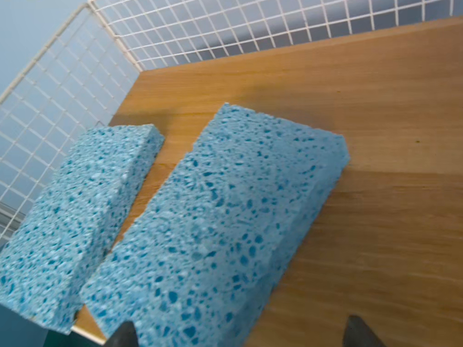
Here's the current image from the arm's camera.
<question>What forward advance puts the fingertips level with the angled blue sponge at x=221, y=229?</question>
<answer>About 4.5 cm</answer>
